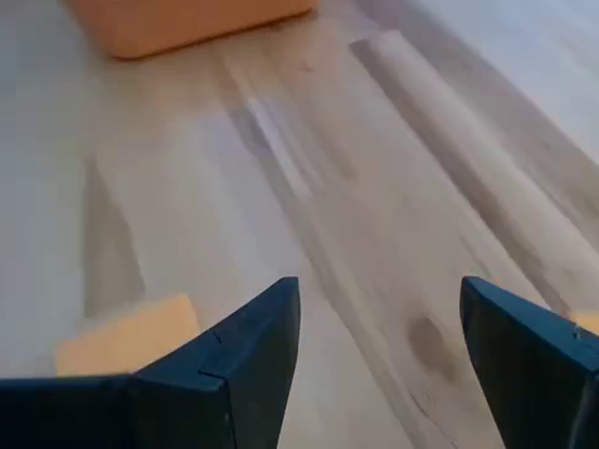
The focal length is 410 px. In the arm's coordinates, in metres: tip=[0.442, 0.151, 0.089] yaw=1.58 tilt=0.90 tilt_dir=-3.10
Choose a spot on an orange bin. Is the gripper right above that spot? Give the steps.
Orange bin: pixel (135, 25)
Where the gripper would land: (379, 369)
Offset right in the picture: about -0.157 m
Offset up in the picture: about 0.217 m
Picture right, in the arm's axes = (cos(yaw), sin(yaw)) = (cos(1.58), sin(1.58)) = (-0.009, 1.000)
Picture up, in the arm's axes = (-sin(yaw), cos(yaw)) = (-1.000, -0.009)
Move = offset right * picture right + offset up * picture up = -0.157 * (-0.009, 1.000) + 0.217 * (-1.000, -0.009) = (-0.216, -0.159) m
Target = tip + move = (0.442, 0.151) + (-0.216, -0.159) = (0.226, -0.008) m
Distance to move = sqrt((-0.216)^2 + (-0.159)^2) = 0.268 m
Lined up (within 0.02 m)? 0.268 >= 0.02, so no
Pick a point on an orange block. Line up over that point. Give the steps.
Orange block: pixel (116, 349)
Where the gripper would land: (379, 369)
Offset right in the picture: about -0.119 m
Offset up in the picture: about 0.006 m
Picture right, in the arm's axes = (cos(yaw), sin(yaw)) = (cos(1.58), sin(1.58)) = (-0.009, 1.000)
Picture up, in the arm's axes = (-sin(yaw), cos(yaw)) = (-1.000, -0.009)
Move = offset right * picture right + offset up * picture up = -0.119 * (-0.009, 1.000) + 0.006 * (-1.000, -0.009) = (-0.005, -0.119) m
Target = tip + move = (0.442, 0.151) + (-0.005, -0.119) = (0.437, 0.032) m
Distance to move = sqrt((-0.005)^2 + (-0.119)^2) = 0.119 m
Already lined up (within 0.02 m)? 0.119 >= 0.02, so no
